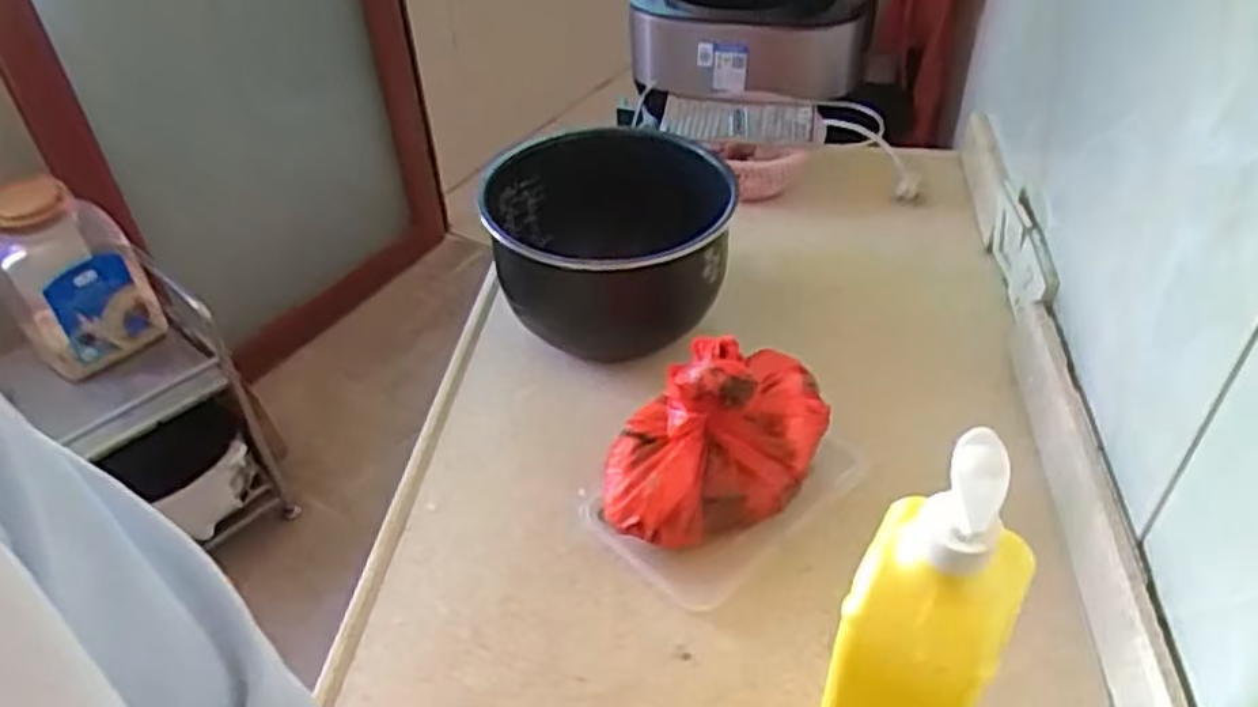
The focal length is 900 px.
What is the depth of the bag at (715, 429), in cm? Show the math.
Edges: (790, 355), (640, 540)
Physical size ~ 18.2 cm
Size in the image = sqrt((790 - 640)**2 + (540 - 355)**2) = 238 px
Distance = focal length * physical size / size in the image = 900 * 18.2 / 238 = 68.8 cm
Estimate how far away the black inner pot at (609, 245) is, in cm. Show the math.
Edges: (477, 201), (738, 201)
Physical size ~ 24.6 cm
Size in the image = 738 - 477 = 261 px
Distance = focal length * physical size / size in the image = 900 * 24.6 / 261 = 84.8 cm
